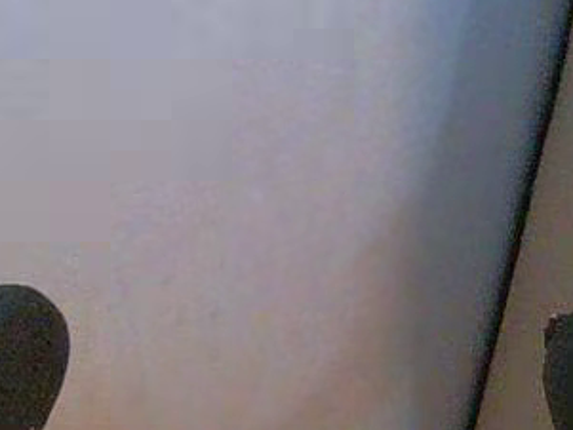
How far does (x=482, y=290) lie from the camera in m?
0.529

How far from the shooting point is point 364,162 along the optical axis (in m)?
0.369

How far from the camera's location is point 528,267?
1.691 ft

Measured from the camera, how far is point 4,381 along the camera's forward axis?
8.1 cm

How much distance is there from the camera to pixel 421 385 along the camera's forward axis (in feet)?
1.776

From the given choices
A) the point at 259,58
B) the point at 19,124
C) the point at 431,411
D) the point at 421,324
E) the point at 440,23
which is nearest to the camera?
the point at 19,124

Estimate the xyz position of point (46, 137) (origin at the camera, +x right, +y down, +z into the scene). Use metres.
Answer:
(-0.074, -0.023, 0.241)

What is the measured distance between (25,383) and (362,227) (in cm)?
31.5

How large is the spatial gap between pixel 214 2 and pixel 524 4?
0.618 feet

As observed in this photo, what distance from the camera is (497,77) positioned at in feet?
1.336

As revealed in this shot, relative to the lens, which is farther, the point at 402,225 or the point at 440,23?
the point at 402,225

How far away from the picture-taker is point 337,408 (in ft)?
1.557

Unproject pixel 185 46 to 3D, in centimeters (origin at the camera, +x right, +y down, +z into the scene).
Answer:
(-3.4, -5.5, 26.2)

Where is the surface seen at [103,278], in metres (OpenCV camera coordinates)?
(-0.069, 0.024, 0.289)

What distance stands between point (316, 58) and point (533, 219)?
0.241m

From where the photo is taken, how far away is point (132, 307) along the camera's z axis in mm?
309

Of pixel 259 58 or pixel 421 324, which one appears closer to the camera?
pixel 259 58

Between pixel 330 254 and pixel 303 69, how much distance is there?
11.0 centimetres

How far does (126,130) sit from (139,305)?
8.1 cm

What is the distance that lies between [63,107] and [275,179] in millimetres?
111

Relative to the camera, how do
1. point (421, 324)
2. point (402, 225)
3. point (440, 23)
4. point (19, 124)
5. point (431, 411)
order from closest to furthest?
1. point (19, 124)
2. point (440, 23)
3. point (402, 225)
4. point (421, 324)
5. point (431, 411)

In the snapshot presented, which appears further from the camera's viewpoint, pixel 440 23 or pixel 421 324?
pixel 421 324

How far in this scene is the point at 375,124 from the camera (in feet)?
1.180
